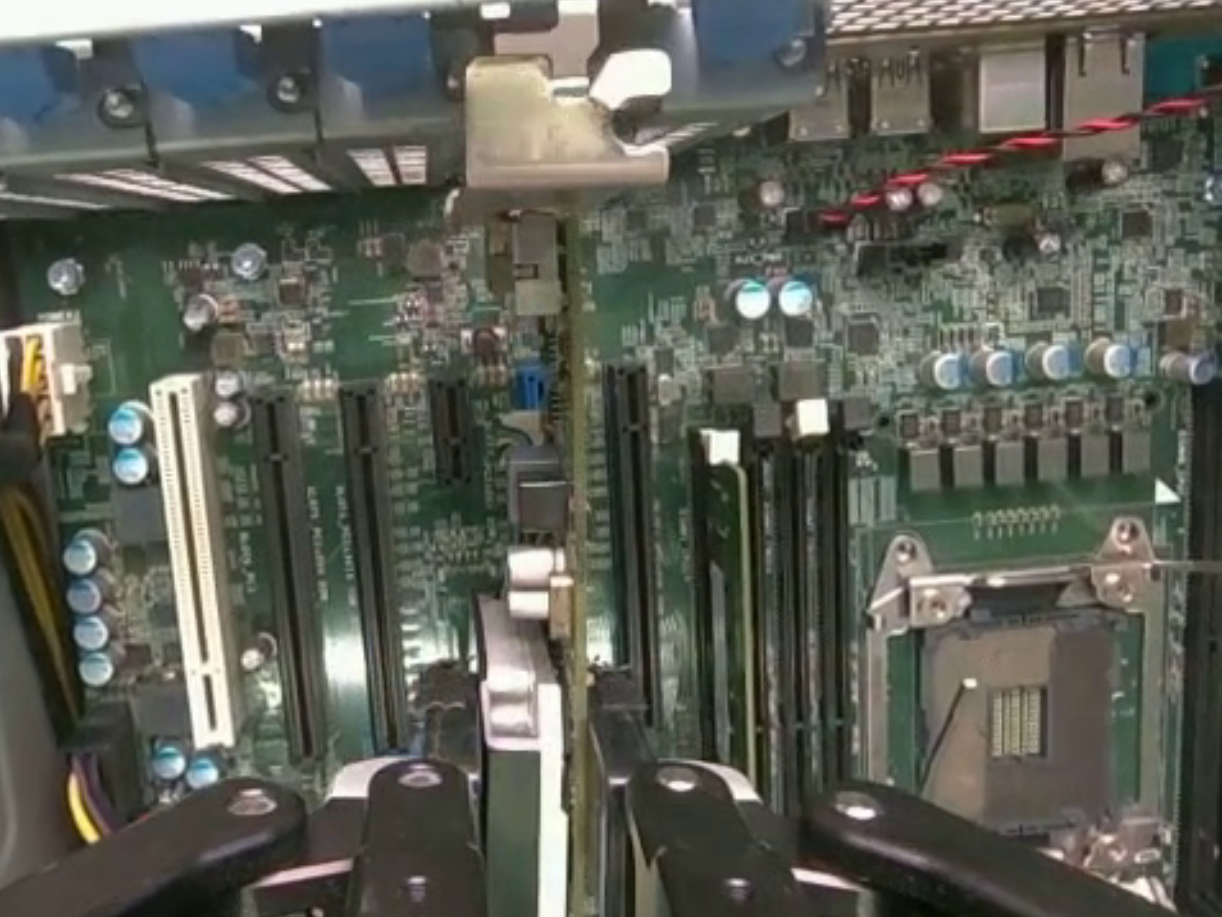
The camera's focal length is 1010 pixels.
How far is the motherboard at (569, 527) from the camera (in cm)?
24.3
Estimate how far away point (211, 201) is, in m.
0.226
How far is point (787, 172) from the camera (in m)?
0.230
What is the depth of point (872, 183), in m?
0.232
